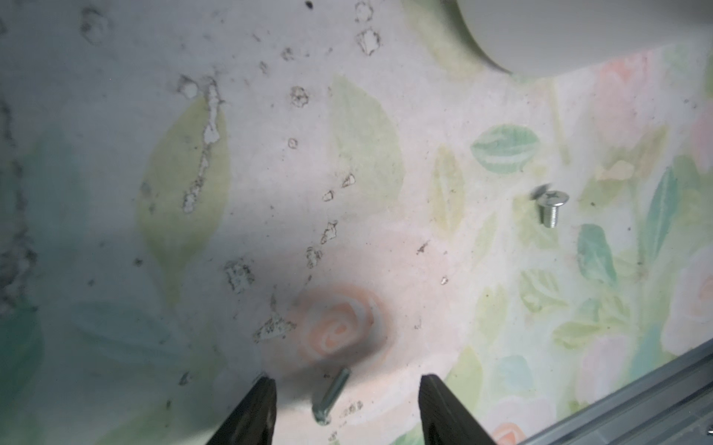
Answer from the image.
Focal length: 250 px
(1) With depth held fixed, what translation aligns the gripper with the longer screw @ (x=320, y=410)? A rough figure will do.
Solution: 0.01 m to the left, then 0.03 m down
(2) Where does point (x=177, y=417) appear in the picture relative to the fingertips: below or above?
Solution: below
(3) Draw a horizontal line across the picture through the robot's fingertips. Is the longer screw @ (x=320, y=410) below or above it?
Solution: below
